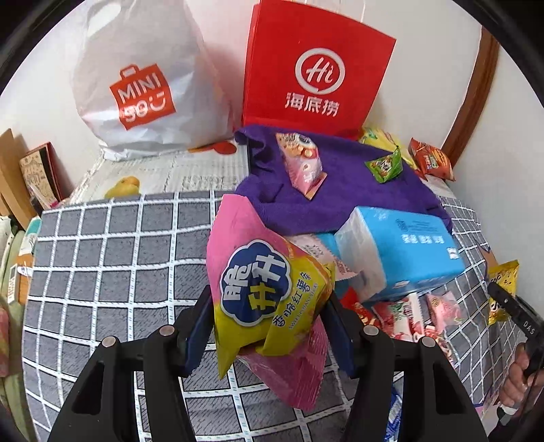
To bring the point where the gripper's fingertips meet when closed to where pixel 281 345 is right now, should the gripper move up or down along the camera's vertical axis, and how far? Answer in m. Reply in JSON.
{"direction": "down", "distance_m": 0.018}

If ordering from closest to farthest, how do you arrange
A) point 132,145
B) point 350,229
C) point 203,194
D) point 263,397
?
point 263,397
point 350,229
point 203,194
point 132,145

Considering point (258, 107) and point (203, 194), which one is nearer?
point (203, 194)

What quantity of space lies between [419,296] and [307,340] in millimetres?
193

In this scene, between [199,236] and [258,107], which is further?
[258,107]

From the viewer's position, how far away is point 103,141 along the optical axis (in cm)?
23.8

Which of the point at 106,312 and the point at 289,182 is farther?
the point at 289,182

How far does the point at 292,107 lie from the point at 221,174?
0.171 m

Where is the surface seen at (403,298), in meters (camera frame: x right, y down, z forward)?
(0.144, 0.066, 0.182)

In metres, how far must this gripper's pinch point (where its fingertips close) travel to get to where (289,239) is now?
0.085

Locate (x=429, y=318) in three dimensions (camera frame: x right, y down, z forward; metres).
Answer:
(0.195, 0.100, 0.182)

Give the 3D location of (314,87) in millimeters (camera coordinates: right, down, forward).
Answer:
(75, -244, 273)

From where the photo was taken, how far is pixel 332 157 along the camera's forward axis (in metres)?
0.354

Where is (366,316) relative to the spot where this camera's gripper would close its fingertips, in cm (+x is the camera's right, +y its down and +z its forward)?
(8.5, 3.4, 2.7)

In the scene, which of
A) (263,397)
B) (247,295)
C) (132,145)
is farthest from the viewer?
(132,145)

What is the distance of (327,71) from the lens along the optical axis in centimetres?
24.9

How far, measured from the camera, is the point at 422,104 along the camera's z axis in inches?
15.19

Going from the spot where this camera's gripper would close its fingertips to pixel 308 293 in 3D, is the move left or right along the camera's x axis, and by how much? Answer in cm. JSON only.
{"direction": "right", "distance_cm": 1.8}

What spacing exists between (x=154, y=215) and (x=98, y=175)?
0.576 ft

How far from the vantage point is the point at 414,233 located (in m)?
0.178

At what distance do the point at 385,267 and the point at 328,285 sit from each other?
8.8cm

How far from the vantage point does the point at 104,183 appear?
9.33 inches

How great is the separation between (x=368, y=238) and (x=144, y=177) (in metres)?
0.294

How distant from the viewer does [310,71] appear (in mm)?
250

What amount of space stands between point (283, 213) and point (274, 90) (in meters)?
0.227

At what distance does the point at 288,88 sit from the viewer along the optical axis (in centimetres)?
27.5

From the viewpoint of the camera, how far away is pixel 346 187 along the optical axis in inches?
11.77
